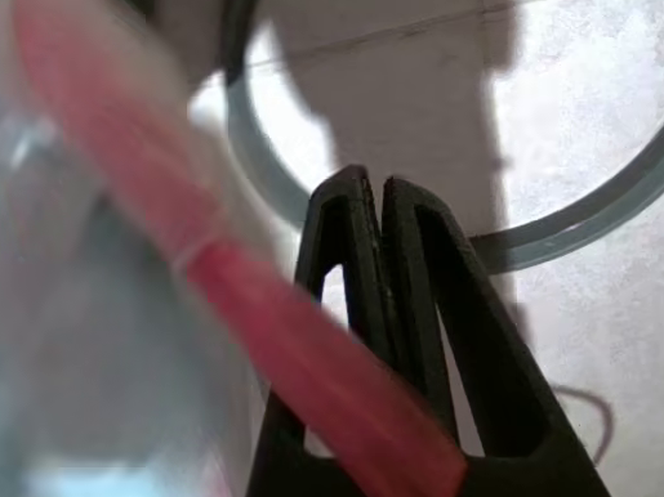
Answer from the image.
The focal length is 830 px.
[INFO] the spot at pixel (397, 27) depth estimate: 40.3 centimetres
[INFO] the spot at pixel (502, 53) depth value: 41.6 centimetres
[INFO] straight-line distance the spot at pixel (397, 27) to the spot at pixel (542, 341): 25.3 centimetres
[INFO] front-most of the spot at pixel (582, 200), the spot at pixel (497, 45): the spot at pixel (497, 45)
[INFO] the spot at pixel (569, 356) z-depth: 56.5 centimetres
[INFO] which farther the spot at pixel (542, 341) vs the spot at pixel (472, 183): the spot at pixel (542, 341)
[INFO] the spot at pixel (502, 53) / the spot at pixel (472, 183) distance: 8.1 centimetres
